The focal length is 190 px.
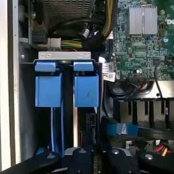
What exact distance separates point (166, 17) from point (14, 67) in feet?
0.85

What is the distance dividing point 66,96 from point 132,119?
0.10 m

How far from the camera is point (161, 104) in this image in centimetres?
24.1

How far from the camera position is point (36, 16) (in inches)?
7.26

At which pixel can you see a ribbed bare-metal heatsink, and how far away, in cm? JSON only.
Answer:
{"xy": [143, 20], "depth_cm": 29.5}

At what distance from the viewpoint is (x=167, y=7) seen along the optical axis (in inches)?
12.02

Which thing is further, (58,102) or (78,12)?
(78,12)

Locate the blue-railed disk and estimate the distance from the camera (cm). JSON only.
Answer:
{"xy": [86, 91], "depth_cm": 16.8}

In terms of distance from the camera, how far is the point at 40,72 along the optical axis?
16.7 centimetres

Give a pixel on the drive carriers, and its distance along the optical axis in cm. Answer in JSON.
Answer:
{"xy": [49, 91], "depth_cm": 16.5}

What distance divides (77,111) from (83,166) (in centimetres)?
8.4

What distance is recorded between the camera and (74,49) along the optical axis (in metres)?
0.24

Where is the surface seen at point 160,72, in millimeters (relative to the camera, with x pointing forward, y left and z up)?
(313, -118, 23)

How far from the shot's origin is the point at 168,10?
0.31 meters

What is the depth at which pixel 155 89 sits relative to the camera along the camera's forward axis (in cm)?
32.6

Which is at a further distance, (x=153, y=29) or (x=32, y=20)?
(x=153, y=29)

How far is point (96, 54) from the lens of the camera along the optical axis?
0.26 metres

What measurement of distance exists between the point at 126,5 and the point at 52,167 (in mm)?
274

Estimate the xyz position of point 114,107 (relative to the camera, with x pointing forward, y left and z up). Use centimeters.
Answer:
(25.2, -3.6, -2.6)

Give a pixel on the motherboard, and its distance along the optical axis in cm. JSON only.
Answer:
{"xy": [169, 31], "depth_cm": 30.8}

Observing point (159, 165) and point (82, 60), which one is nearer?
point (159, 165)
